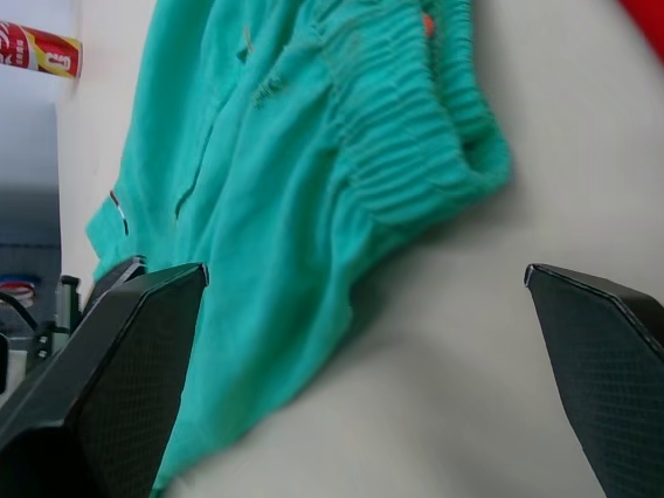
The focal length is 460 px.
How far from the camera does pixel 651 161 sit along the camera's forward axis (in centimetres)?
8.1

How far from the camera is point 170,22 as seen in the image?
22.9cm

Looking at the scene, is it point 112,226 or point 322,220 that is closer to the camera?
point 322,220

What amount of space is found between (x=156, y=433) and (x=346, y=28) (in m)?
0.095

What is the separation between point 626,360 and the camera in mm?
67

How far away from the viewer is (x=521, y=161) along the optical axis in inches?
3.84

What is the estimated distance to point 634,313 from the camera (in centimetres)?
6.7

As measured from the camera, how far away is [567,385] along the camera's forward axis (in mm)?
84

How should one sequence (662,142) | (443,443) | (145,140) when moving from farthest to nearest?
(145,140) > (443,443) > (662,142)

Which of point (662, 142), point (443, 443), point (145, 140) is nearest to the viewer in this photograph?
point (662, 142)

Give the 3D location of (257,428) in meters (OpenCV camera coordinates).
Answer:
(-0.033, 0.080, 0.205)

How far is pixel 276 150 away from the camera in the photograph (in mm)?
127

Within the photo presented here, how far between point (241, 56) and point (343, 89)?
0.341 feet

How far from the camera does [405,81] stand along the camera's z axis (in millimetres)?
102

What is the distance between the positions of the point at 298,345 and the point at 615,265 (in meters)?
0.095

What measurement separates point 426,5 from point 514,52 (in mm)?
24

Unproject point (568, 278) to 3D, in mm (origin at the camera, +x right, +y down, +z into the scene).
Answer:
(44, 6, 83)

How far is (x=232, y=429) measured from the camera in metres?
0.187

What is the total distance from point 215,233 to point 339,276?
52 mm

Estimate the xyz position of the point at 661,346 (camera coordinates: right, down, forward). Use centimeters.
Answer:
(4.5, 1.3, 6.1)

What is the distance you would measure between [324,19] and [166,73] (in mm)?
163

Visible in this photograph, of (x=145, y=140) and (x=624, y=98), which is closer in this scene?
(x=624, y=98)

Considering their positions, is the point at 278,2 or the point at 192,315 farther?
the point at 278,2
